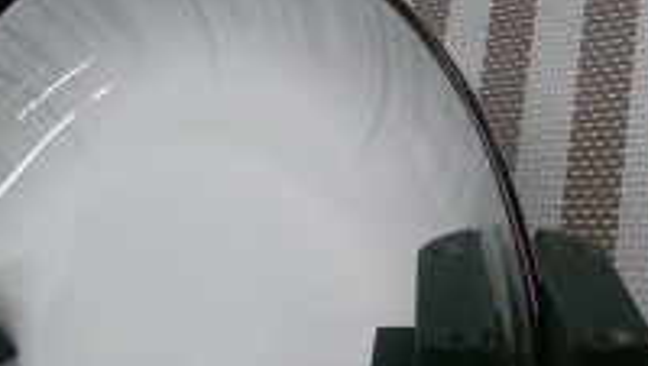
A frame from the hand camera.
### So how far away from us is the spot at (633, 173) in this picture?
Estimated at 12.2 cm.

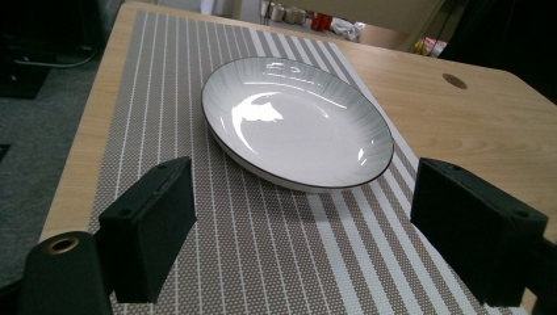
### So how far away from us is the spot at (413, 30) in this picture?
Estimated at 184.4 cm.

